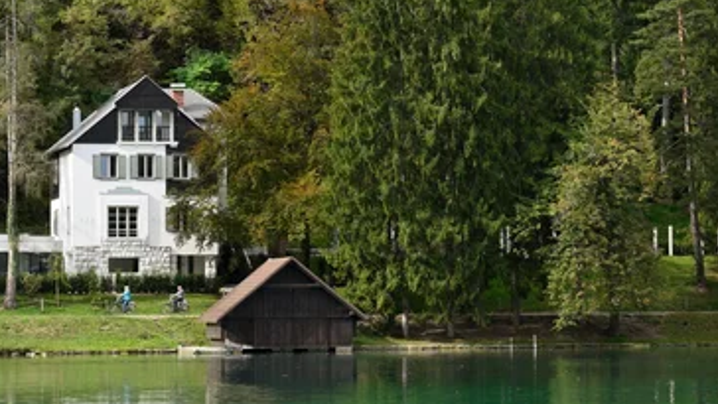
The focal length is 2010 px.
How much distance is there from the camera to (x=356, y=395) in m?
59.7

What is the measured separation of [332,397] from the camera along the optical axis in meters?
59.4

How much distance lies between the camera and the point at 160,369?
73.6 metres

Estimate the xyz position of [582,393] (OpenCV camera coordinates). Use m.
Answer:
(6.56, 5.61, 58.77)

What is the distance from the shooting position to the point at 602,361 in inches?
3003

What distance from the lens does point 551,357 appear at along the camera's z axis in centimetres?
7960

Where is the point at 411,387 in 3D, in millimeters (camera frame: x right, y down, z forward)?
(1639, 5797, 62976)

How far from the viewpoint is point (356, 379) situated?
67.7 metres

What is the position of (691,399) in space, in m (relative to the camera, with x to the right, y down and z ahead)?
(9.24, 5.49, 55.67)

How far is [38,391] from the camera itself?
6125 centimetres

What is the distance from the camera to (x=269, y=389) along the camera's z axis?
62904mm

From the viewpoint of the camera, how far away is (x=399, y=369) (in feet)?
240
